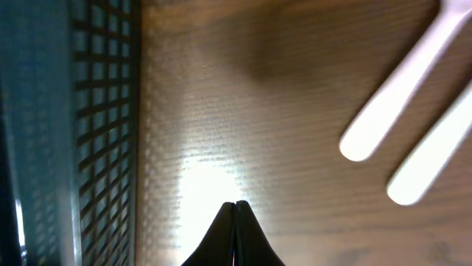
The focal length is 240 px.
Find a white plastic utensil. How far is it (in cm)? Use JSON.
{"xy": [366, 132], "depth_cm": 16.4}
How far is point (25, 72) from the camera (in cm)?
16.0
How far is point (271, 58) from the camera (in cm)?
16.0
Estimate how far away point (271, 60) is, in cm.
16.0
